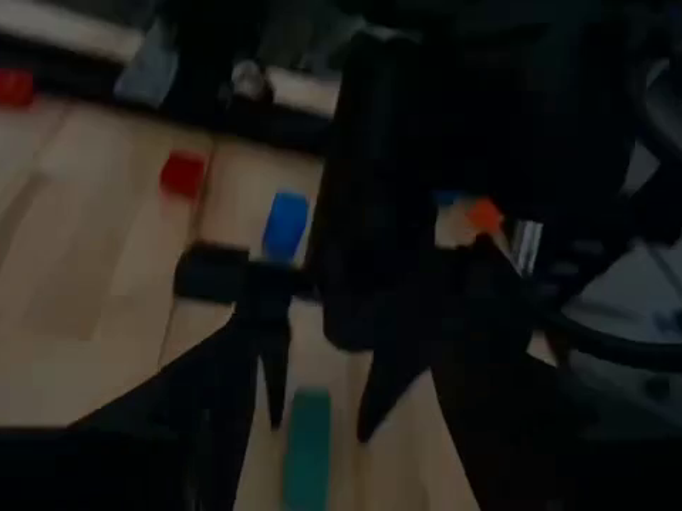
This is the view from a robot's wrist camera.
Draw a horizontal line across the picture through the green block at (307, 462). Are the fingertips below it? No.
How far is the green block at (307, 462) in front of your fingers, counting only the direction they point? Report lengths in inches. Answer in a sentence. The forward offset of the green block at (307, 462) from the gripper's fingertips along the approach axis is 4.7in.
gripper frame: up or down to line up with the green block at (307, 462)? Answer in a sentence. In the gripper's own frame, pointing straight at the green block at (307, 462) requires the gripper to move down.
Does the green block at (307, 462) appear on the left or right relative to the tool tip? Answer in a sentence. From the hand's current position, the green block at (307, 462) is to the left.
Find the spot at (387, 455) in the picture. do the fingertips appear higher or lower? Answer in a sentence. In the picture, the fingertips appear higher than the spot at (387, 455).
